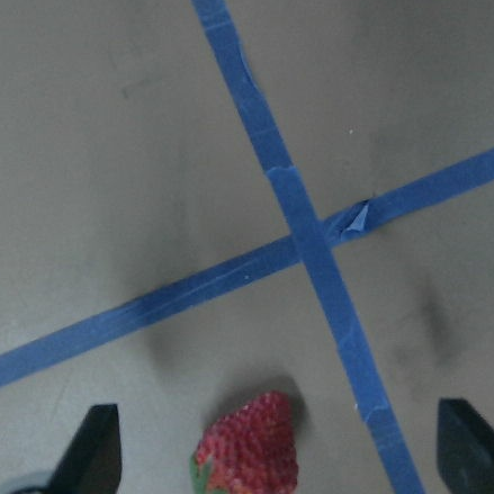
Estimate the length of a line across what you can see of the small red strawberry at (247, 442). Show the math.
Physical size ≈ 2.8 cm
Endpoints: (199, 442), (293, 442)
Apparent size = 293 − 199 = 94 px
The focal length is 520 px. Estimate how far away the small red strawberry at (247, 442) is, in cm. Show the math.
Depth = focal length × physical size / apparent size = 520 × 2.8 / 94 = 15.5 cm
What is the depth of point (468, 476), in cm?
12.6
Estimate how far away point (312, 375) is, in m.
0.175
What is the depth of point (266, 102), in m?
0.172
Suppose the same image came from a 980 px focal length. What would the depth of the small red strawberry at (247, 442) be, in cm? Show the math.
Depth = focal length × physical size / apparent size = 980 × 2.8 / 94 = 29.2 cm
